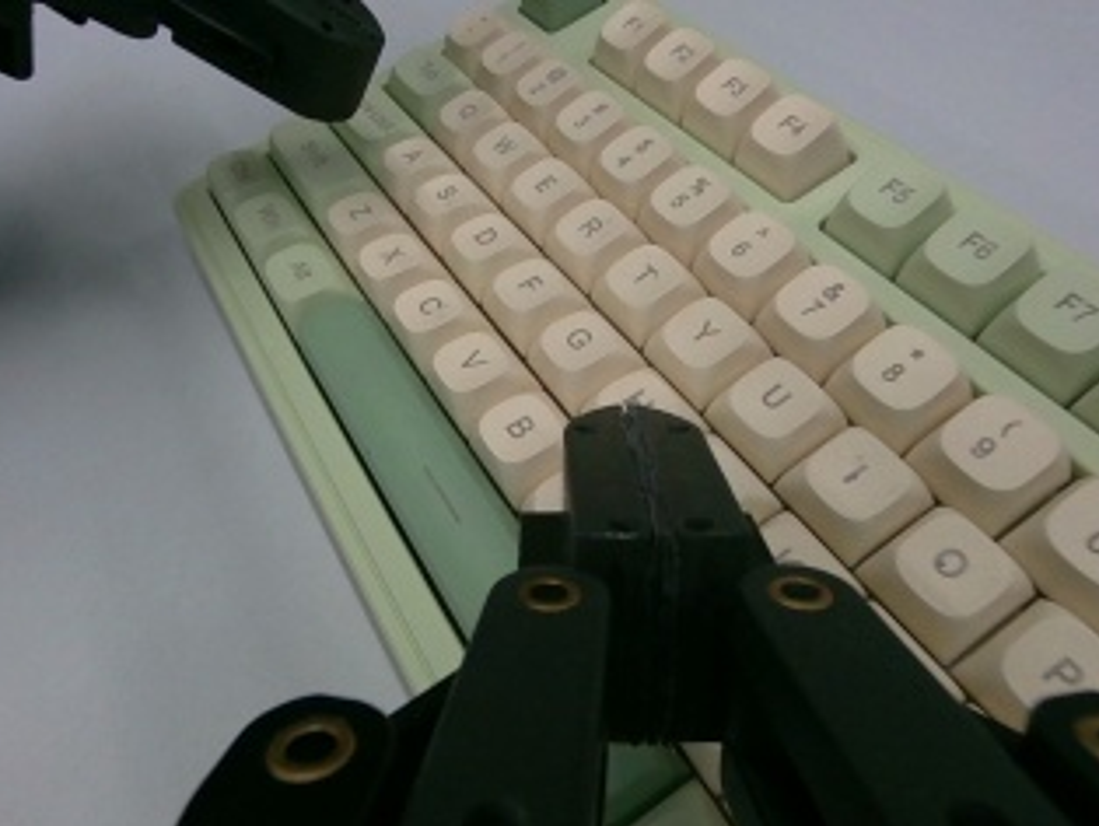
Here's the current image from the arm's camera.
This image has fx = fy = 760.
Query: How wide is the keys at 659,211 where the fingers would close on it? No need to be exact. Reply in plain English.
Result: The keys at 659,211: about 2 centimeters.
Query: How far away does the keys at 659,211 sit from the point where this was shot? No need to be exact. Reply in plain English.
Result: Its depth is about 16 centimeters.
